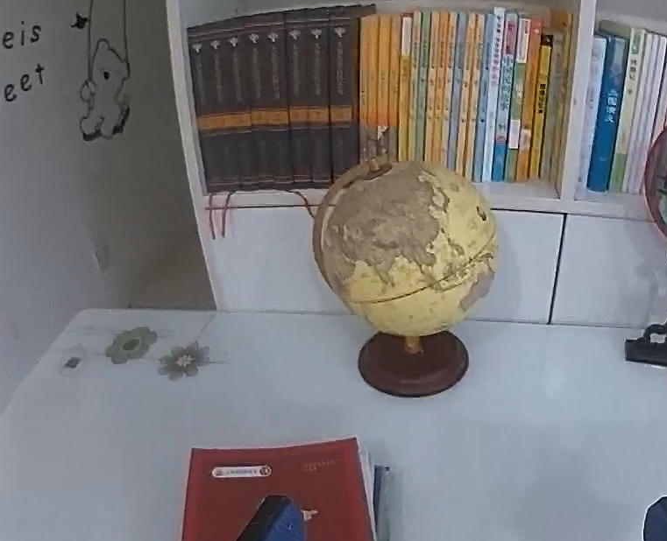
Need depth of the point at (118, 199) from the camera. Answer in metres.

2.255

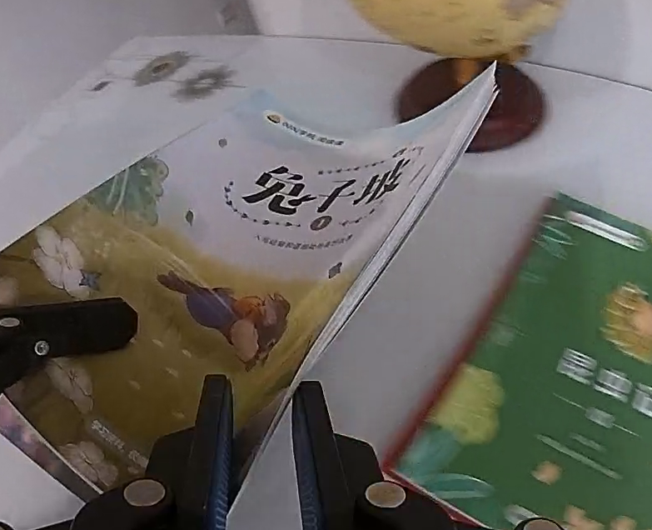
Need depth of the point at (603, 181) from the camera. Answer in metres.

0.352

